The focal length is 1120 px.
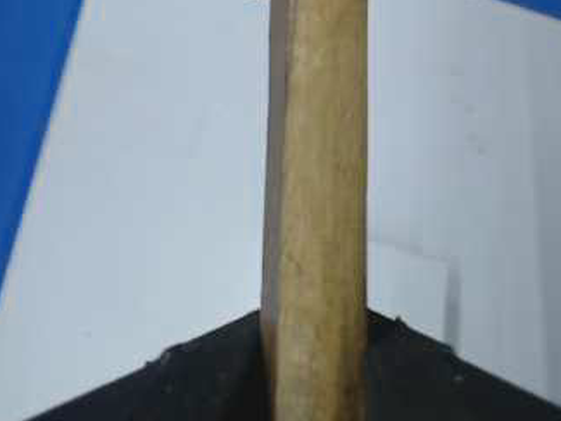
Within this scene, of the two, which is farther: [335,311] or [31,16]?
[31,16]

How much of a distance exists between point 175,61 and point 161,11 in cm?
2.4

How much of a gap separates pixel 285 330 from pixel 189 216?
0.255 m

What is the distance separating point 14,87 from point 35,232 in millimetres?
75

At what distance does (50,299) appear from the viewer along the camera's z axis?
34.6cm

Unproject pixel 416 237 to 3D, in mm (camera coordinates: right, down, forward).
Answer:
(50, 10, 408)

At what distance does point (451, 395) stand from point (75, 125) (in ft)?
0.940

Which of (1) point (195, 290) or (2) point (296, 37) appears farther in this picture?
(1) point (195, 290)

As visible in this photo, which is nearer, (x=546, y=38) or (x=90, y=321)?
(x=90, y=321)

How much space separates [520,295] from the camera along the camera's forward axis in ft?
1.339

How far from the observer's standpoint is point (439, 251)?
40.7 centimetres

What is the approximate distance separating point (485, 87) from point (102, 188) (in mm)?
174

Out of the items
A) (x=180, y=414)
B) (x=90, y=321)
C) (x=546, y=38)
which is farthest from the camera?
(x=546, y=38)

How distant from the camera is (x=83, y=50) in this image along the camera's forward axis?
0.400 m

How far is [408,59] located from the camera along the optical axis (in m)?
0.455

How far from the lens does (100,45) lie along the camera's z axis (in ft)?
1.322

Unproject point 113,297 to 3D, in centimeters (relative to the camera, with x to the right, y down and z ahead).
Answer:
(-5.2, 2.7, 35.2)

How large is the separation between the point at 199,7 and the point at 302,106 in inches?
11.96

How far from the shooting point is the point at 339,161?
130 mm

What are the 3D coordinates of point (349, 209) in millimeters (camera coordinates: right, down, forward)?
(8, 0, 129)

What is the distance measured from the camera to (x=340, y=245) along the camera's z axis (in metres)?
0.127

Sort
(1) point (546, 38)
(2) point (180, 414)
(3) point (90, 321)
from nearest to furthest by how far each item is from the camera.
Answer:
(2) point (180, 414) → (3) point (90, 321) → (1) point (546, 38)

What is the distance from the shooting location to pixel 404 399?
113mm
